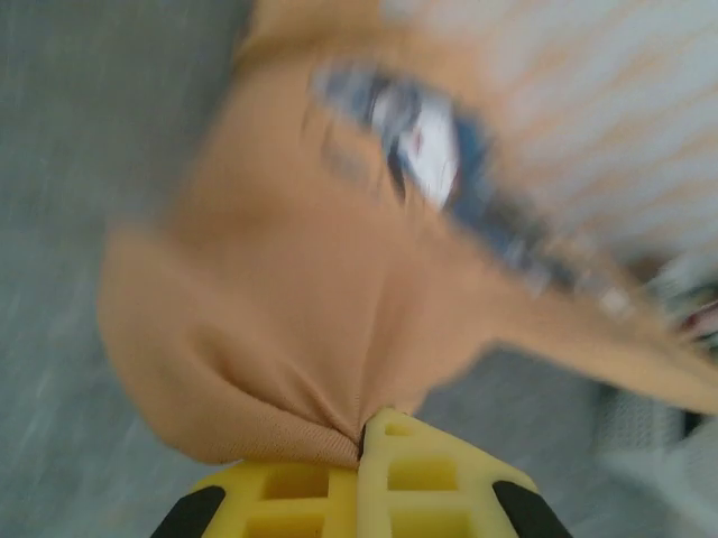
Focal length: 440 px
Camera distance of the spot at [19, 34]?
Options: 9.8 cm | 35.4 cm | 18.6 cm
35.4 cm
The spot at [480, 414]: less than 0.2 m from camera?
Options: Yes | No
No
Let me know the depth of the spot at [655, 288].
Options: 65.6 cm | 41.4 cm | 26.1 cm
65.6 cm
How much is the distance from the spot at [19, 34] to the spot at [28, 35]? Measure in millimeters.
6 mm
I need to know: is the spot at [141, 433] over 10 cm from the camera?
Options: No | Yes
Yes
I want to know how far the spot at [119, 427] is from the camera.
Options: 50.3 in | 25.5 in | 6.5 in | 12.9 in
12.9 in
